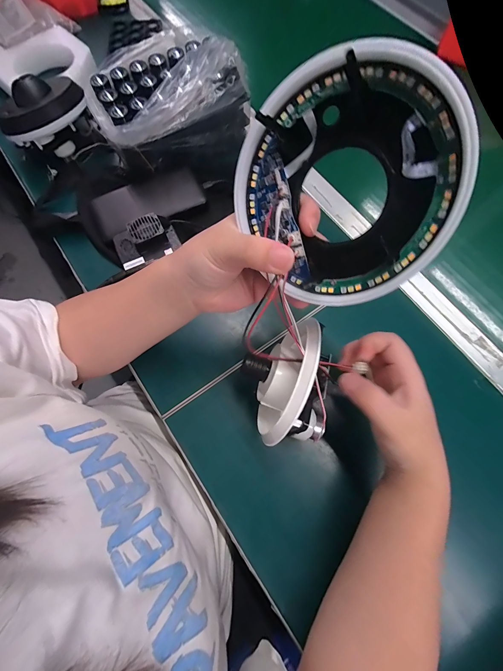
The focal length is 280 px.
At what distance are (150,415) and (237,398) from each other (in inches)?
5.38

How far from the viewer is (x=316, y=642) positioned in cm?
24.1

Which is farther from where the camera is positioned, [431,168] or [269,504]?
[269,504]

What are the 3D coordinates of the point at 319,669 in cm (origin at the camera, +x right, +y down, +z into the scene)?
(5.5, 26.8, 22.5)

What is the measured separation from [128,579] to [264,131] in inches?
12.25

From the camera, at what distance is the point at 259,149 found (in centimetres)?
18.8

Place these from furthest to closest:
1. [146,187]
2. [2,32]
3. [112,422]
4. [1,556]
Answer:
[2,32] → [146,187] → [112,422] → [1,556]

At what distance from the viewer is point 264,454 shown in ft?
1.057

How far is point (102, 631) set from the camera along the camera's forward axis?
157 mm

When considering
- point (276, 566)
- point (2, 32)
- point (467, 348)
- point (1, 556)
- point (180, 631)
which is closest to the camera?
point (1, 556)

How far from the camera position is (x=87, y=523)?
18.3 cm

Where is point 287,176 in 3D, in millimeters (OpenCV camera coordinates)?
(25, -110, 194)

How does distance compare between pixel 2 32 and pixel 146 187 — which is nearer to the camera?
pixel 146 187

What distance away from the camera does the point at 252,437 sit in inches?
12.97

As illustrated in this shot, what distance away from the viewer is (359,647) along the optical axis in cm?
21.2

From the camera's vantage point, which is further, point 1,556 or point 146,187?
point 146,187

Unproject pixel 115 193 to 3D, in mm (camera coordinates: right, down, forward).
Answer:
(-190, -198, 392)

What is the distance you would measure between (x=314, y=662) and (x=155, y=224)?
1.512ft

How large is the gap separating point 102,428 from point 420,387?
266 millimetres

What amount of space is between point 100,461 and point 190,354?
16.2 cm

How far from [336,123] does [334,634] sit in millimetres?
381

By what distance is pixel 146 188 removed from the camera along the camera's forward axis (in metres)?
0.403

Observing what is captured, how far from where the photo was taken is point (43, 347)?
26.5 cm
